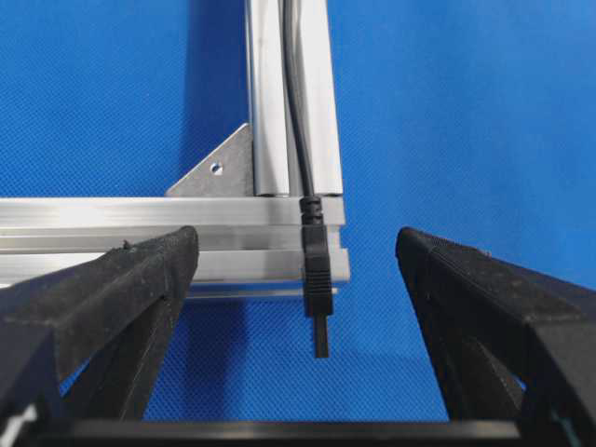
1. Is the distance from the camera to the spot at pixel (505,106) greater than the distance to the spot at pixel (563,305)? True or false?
True.
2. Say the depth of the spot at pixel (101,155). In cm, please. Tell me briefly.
About 22.2cm.
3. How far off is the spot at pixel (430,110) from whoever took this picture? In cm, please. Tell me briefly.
Somewhere near 25.6cm.
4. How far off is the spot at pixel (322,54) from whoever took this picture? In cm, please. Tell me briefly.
Approximately 21.7cm.
